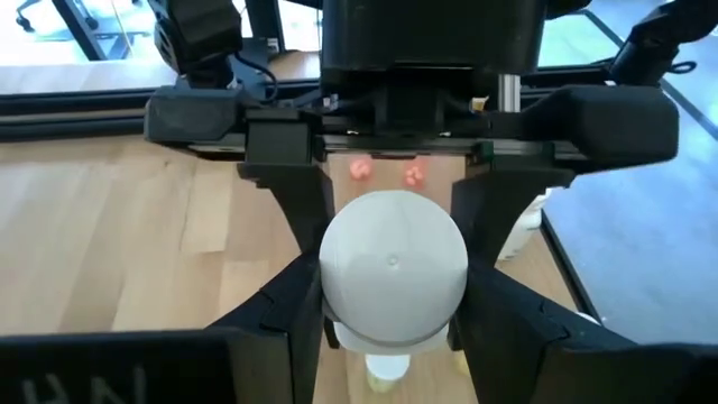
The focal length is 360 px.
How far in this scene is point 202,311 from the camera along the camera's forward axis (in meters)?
0.346

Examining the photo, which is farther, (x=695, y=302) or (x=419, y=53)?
(x=695, y=302)

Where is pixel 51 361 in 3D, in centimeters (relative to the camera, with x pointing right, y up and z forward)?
(-3.0, -1.5, 3.4)

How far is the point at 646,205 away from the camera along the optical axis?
1.393 meters

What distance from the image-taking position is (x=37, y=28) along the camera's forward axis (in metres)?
2.040

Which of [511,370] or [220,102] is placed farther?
[220,102]

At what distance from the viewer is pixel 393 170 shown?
1.283 feet

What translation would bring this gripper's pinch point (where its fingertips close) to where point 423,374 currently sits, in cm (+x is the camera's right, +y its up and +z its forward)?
(3.6, -10.9, 16.4)

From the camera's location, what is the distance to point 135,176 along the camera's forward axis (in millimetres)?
434

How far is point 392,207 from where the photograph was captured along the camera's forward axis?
0.330 feet

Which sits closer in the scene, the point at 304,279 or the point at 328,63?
the point at 304,279

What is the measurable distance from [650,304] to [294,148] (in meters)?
1.434

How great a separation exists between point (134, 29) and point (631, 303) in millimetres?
2674

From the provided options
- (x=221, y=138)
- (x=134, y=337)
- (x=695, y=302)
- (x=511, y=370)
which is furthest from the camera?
(x=695, y=302)

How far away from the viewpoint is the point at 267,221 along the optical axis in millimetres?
406

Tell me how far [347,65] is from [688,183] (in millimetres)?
1907

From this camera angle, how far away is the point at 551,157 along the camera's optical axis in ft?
0.462

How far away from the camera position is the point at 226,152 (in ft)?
0.459

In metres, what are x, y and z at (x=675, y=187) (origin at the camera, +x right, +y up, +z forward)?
(1.265, 0.071, 1.445)

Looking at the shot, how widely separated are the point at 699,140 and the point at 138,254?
85.55 inches

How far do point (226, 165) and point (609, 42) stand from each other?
250.0 cm

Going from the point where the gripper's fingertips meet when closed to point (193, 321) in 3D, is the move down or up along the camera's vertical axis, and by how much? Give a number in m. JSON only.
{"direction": "down", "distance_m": 0.090}

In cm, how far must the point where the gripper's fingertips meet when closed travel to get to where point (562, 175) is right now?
7.4

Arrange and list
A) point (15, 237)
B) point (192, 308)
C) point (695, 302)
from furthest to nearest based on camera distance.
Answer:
point (695, 302), point (15, 237), point (192, 308)

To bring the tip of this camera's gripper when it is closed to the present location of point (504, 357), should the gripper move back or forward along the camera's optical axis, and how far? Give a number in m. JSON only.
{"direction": "back", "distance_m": 0.039}

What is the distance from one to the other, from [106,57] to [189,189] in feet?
6.127

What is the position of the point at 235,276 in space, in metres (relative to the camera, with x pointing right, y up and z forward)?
(-0.129, -0.072, 0.368)
